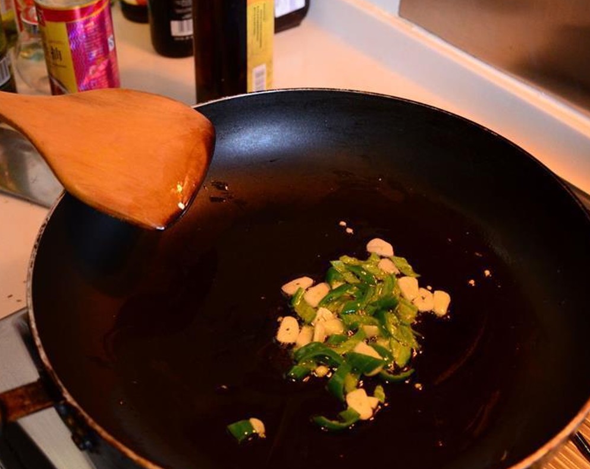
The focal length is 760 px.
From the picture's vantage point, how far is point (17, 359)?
0.63m

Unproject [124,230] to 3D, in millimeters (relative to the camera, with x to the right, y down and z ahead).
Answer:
(-167, -3, 736)

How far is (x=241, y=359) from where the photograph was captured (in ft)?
2.12

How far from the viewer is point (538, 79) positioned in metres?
0.91

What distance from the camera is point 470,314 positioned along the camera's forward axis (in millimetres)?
686

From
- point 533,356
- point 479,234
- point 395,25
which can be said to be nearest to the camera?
point 533,356

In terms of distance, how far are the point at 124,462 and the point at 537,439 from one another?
0.30 metres

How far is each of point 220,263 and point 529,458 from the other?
0.36 m

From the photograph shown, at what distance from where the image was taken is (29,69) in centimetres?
107

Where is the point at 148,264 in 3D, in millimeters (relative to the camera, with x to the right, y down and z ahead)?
(-140, 29, 724)

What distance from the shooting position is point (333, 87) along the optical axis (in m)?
1.03

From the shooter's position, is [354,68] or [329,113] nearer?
[329,113]

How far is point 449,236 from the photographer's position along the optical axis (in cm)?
77

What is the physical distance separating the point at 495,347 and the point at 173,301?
29 centimetres

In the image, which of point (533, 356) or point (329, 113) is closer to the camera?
point (533, 356)

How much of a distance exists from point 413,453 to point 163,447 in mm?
189

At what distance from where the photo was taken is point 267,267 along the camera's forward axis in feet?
2.39

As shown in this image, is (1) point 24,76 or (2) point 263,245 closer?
(2) point 263,245

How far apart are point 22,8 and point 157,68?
0.20 m

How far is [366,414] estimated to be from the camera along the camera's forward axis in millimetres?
599

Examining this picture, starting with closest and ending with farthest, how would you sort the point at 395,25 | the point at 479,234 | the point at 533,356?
the point at 533,356, the point at 479,234, the point at 395,25

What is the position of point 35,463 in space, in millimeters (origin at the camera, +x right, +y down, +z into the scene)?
(-204, 180, 586)

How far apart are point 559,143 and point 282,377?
458mm
